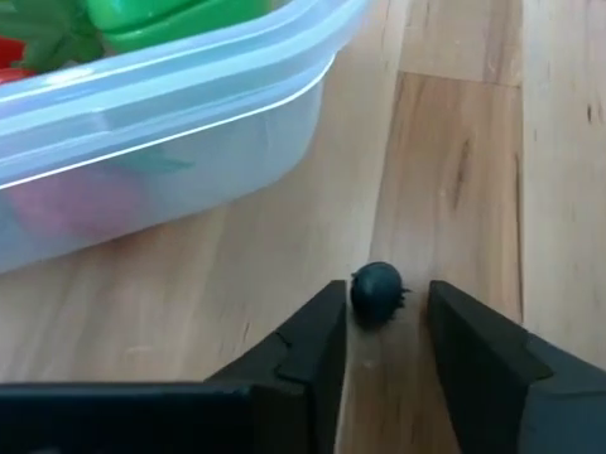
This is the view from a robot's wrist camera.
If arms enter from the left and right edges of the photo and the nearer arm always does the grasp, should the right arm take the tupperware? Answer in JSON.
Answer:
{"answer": "no"}
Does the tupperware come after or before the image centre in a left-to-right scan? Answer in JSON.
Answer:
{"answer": "before"}
